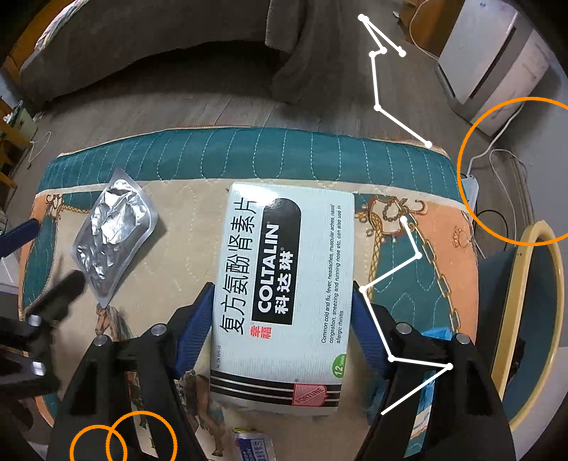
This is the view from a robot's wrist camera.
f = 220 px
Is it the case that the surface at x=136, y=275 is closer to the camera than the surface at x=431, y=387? no
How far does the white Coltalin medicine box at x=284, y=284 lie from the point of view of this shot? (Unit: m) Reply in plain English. The depth is 0.102 meters.
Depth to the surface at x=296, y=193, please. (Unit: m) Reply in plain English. It's 0.113 meters away.
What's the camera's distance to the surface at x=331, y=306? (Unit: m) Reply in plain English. It's 0.098 meters away.
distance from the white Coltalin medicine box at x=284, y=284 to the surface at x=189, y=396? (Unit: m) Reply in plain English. Straight line: 0.106 meters.
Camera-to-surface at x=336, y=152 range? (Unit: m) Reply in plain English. Maybe 0.140 meters.
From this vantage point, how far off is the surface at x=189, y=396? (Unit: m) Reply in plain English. Maybe 0.106 meters.
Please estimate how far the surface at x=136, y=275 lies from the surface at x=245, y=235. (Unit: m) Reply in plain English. Around 0.093 meters.
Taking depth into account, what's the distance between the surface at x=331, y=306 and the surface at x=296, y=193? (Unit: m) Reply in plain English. approx 0.060 meters
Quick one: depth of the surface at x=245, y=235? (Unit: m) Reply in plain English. Estimated at 0.108 meters.
